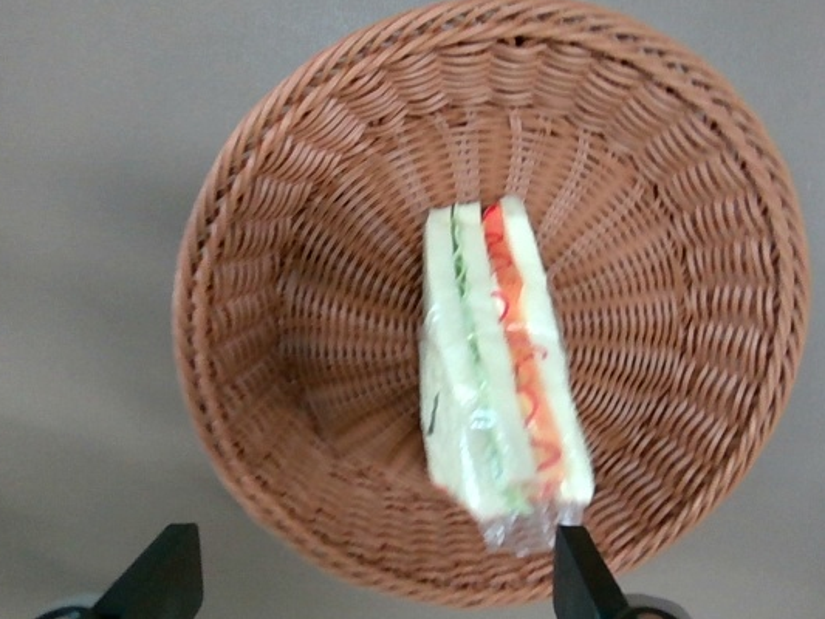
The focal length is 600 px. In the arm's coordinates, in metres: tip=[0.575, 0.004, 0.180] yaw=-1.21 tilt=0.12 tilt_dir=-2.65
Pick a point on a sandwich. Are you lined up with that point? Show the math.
Sandwich: pixel (500, 373)
Spot straight below the gripper: (397, 352)
Error right in the image ≈ 0.043 m
Error up in the image ≈ 0.016 m (measured in the arm's xy plane; from this camera angle, the point appears below the landing spot)
Image right, in the arm's axes = (cos(yaw), sin(yaw)) = (cos(-1.21), sin(-1.21)) = (0.353, -0.936)
Image up, in the arm's axes = (-sin(yaw), cos(yaw)) = (0.936, 0.353)
Move = error right × image right + error up × image up = 0.043 × (0.353, -0.936) + 0.016 × (0.936, 0.353) = (0.030, -0.035) m
Goal = tip + move = (0.575, 0.004) + (0.030, -0.035) = (0.605, -0.031) m
Length of the move = √(0.030² + (-0.035)²) = 0.046 m
Lined up (within 0.02 m)? 0.046 ≥ 0.02, so no
